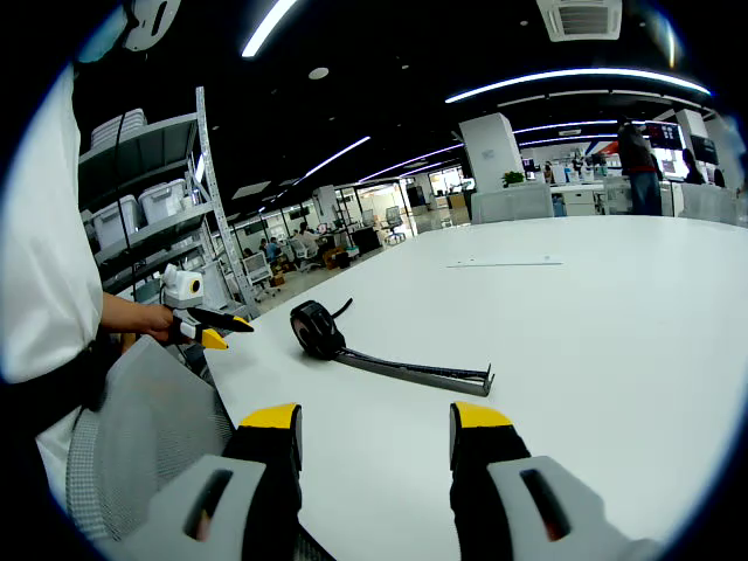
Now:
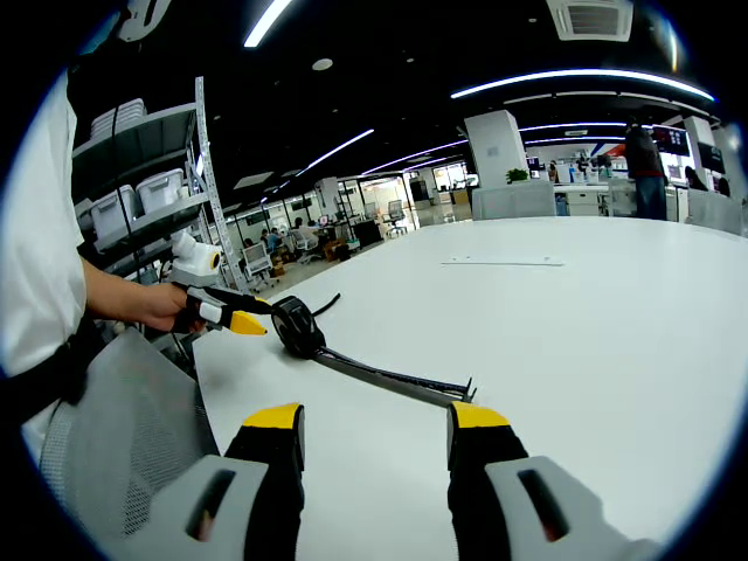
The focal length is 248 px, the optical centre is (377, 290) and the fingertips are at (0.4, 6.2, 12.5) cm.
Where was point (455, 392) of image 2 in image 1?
[476, 378]
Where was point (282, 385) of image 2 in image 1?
[303, 385]
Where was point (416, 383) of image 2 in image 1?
[440, 374]
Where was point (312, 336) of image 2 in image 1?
[333, 337]
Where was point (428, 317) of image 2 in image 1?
[440, 316]
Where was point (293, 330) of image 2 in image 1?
[315, 332]
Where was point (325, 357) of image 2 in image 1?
[347, 356]
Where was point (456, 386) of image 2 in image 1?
[477, 372]
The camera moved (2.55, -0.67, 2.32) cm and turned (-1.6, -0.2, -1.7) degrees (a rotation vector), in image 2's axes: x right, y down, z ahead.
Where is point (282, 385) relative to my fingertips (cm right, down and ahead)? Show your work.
Same point in image 1: (303, 385)
Lens distortion: too large to triangulate
Estimated depth ≈ 29.1 cm
Right of the camera ≈ -12.5 cm
Down from the camera ≈ 12.5 cm
From the fingertips = (right, down, depth) - fingertips = (-12.5, 12.5, 29.1) - (0.4, 6.2, 12.5) = (-12.9, 6.3, 16.6) cm
Would the fingertips close on that exact spot? no
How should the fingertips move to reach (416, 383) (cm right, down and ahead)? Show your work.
Same point in image 1: (440, 374)
Lens distortion: small
Without the rotation = (440, 374) rotated by (1.6, 0.2, 1.7) degrees = (438, 368)
Parallax in x = 438 - 416 = 22 px
Pixels from centre = 438 - 377 = 61 px
Depth = (focal length * move right - pixels from centre * move ahead) / parallax = (248 * 2.55 - 61 * 2.32) / 22 = (632.4 - 141.52) / 22 = 490.88 / 22 = 22.3 cm
Right of the camera ≈ 3.7 cm
Down from the camera ≈ 9.0 cm
From the fingertips = (right, down, depth) - fingertips = (3.7, 9.0, 22.3) - (0.4, 6.2, 12.5) = (3.3, 2.8, 9.8) cm
Would the fingertips close on that exact spot? no
